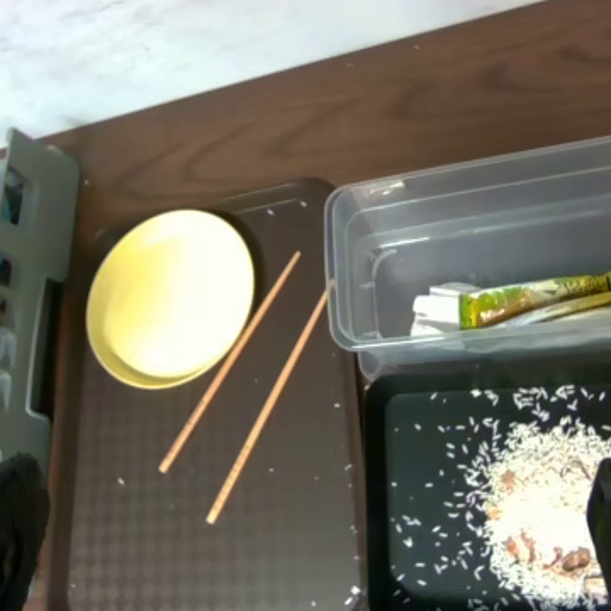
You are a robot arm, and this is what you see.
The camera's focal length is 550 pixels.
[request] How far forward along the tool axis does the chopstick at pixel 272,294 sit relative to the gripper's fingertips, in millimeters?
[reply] 412mm
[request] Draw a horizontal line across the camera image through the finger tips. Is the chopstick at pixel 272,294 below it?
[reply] no
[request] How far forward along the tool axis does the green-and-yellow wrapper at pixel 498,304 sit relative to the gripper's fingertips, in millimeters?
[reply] 316mm
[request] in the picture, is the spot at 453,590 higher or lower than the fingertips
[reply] lower
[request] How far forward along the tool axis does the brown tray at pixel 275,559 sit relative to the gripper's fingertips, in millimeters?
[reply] 248mm
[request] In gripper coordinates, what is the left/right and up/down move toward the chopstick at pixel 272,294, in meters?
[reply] left: 0.039m and down: 0.141m
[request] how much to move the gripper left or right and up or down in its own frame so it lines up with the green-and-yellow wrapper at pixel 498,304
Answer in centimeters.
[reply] right: 14.3cm and down: 10.7cm
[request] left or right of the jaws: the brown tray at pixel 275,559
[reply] left
